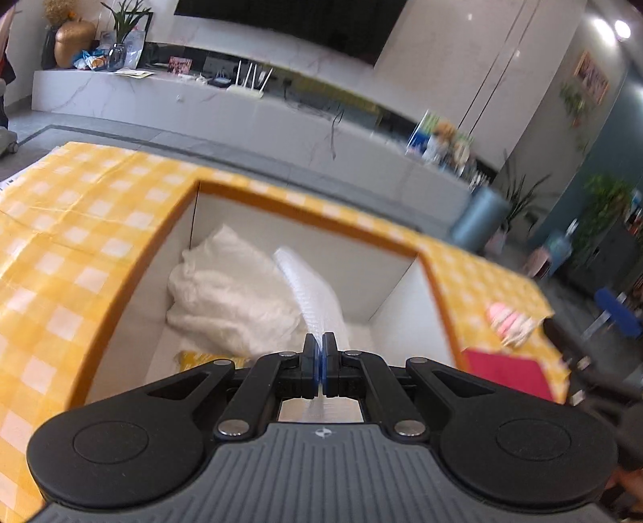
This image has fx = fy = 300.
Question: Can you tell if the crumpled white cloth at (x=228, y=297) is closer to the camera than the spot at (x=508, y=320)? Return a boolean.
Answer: true

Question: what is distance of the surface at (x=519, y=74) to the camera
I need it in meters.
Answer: 1.36 m, roughly.

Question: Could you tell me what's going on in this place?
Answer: A black gripper is holding a thin white item over an open box that has more crumpled white material inside. The box sits on a covered table in what looks like a living room. Behind it are a long pale console, potted plants and a large dark screen.

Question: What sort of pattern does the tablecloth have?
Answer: It has a yellow and white checked pattern.

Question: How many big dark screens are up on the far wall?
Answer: Just one

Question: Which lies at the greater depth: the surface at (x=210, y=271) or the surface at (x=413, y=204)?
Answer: The surface at (x=413, y=204) is the farther one.

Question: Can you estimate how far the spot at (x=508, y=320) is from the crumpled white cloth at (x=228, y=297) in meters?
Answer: Looks like 0.43 m.

